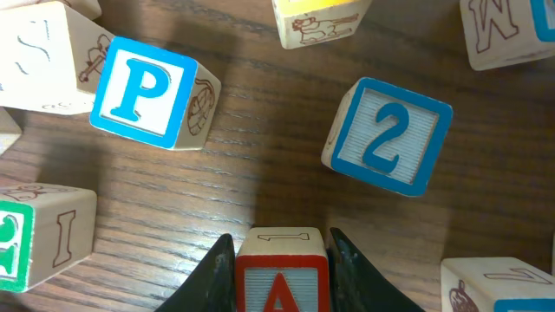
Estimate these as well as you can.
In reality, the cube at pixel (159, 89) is 40 mm wide.
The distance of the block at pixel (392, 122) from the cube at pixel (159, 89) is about 72 mm.
